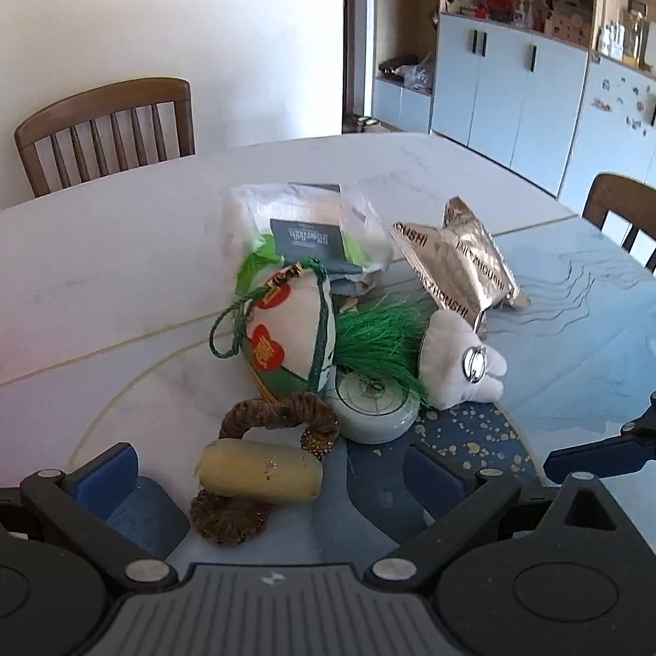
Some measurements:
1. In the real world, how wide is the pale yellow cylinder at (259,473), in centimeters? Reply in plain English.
To fit around the pale yellow cylinder at (259,473), the fingers should spread 2.5 centimeters.
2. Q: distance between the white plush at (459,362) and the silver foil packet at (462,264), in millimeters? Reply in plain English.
The distance separating the white plush at (459,362) and the silver foil packet at (462,264) is roughly 72 millimeters.
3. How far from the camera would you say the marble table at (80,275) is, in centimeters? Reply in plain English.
The camera sees the marble table at (80,275) at a depth of 31.7 centimeters.
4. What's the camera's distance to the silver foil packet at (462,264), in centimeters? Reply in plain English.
The estimated depth of the silver foil packet at (462,264) from the camera is 23.7 centimeters.
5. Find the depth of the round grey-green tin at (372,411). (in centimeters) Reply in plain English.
Seen from the camera, the round grey-green tin at (372,411) lies at a depth of 20.1 centimeters.
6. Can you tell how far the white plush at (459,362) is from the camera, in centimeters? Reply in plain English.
The white plush at (459,362) lies at roughly 20.1 centimeters from the camera.
